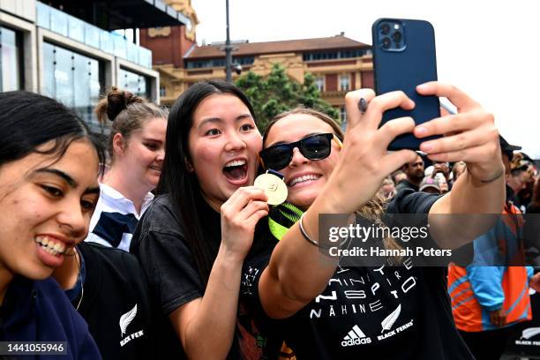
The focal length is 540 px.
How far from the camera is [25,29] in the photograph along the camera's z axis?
19.7 metres

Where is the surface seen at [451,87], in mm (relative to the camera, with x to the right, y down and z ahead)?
(446, -227, 1321)

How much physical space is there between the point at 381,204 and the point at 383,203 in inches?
0.9

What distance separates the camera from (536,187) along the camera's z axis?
17.8 ft

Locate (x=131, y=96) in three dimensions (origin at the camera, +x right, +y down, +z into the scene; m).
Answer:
(-1.02, -0.62, 3.97)

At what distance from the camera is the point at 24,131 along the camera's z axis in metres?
1.50

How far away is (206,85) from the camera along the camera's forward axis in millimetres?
2404

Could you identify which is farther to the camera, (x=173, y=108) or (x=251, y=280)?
(x=173, y=108)

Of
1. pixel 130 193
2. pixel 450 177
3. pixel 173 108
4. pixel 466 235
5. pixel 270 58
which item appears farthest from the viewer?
pixel 270 58

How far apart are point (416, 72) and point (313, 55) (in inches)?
2536

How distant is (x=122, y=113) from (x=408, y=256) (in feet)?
7.99

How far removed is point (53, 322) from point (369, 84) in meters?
57.7

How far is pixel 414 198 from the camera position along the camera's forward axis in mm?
2303

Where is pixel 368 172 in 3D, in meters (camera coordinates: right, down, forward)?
(0.24, -0.02, 1.30)

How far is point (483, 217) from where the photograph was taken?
5.82 feet

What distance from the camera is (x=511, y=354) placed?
5223 mm

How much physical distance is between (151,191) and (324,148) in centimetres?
203

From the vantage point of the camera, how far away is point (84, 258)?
1944mm

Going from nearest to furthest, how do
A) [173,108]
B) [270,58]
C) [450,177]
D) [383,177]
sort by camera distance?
[383,177] → [173,108] → [450,177] → [270,58]

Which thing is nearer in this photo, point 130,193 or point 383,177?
point 383,177

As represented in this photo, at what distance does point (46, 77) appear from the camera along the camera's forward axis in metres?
20.8

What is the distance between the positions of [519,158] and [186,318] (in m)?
5.68

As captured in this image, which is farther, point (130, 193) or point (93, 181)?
point (130, 193)
